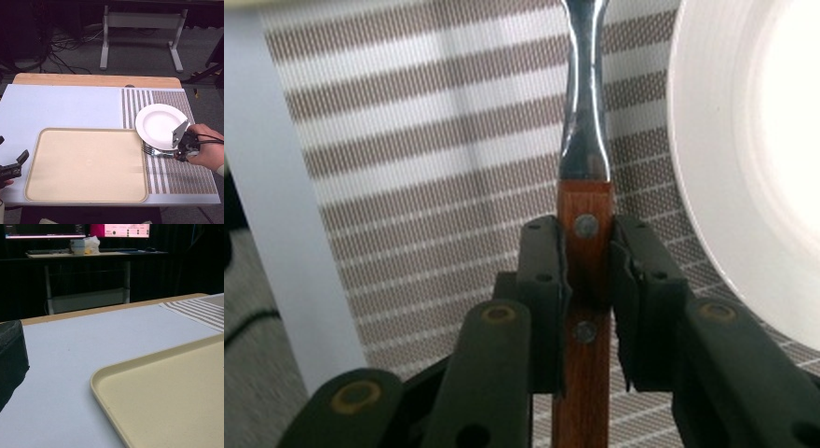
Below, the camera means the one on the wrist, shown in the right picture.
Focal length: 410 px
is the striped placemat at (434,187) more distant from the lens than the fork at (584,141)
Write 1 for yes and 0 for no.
1
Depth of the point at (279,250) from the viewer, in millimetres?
172 millimetres
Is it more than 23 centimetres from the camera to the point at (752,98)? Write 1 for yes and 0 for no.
0
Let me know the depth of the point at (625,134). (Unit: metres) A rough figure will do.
0.17 metres
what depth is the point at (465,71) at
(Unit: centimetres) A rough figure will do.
16 centimetres
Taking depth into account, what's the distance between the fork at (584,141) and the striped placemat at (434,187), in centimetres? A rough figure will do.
9 centimetres
